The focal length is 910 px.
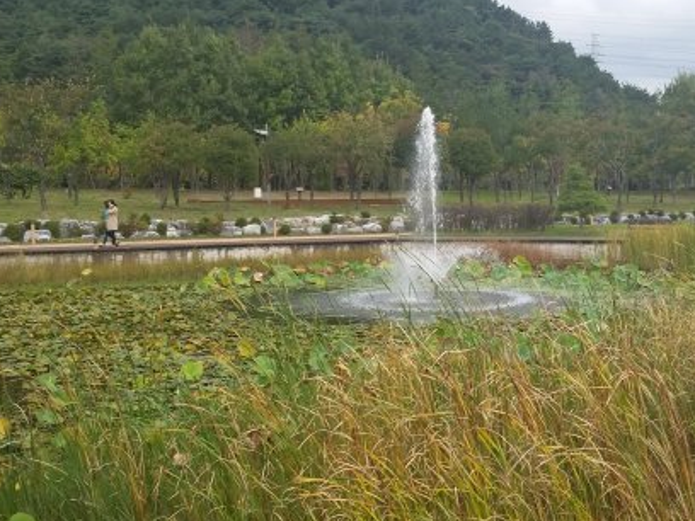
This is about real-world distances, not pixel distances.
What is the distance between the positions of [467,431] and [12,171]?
31.2 m

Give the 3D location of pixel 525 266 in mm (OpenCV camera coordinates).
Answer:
(1779, 59, 9029)

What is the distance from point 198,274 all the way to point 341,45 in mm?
51523

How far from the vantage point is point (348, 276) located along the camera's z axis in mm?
12177

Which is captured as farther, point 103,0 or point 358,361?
point 103,0

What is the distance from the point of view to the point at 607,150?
42741 mm

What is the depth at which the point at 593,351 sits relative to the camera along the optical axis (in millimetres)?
3325

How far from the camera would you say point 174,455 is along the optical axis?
3.13 metres

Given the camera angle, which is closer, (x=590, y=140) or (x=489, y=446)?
(x=489, y=446)

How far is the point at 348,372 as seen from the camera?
3449mm

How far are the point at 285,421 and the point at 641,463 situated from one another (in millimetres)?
1186

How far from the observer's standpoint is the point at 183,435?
339 centimetres

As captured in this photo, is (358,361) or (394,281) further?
(394,281)

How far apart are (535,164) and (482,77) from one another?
3127cm

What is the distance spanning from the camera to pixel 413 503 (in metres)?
2.55

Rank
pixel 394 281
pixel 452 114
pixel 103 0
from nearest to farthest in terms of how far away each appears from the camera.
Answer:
pixel 394 281
pixel 452 114
pixel 103 0

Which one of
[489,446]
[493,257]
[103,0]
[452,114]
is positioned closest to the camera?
[489,446]

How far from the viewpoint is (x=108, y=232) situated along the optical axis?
1786 cm

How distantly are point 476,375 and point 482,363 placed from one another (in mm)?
63

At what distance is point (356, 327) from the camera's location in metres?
7.21

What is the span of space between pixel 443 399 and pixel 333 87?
162ft

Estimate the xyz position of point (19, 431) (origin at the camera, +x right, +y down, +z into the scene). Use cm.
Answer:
(-154, 81, 440)

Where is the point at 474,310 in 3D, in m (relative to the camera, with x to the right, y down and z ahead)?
(0.69, 0.27, 4.93)
